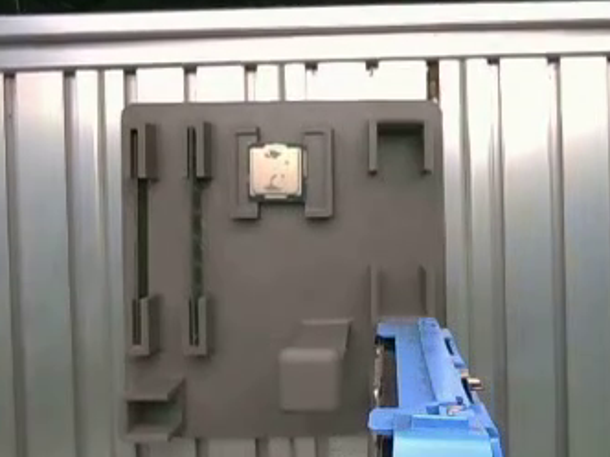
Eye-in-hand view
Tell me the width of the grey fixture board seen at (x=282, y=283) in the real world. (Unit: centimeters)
~20.3cm.
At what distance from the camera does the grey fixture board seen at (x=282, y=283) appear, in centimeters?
~47.0cm.
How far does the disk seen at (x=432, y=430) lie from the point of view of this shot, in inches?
~5.3in.
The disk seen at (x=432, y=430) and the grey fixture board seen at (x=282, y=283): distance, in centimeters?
~34.4cm.
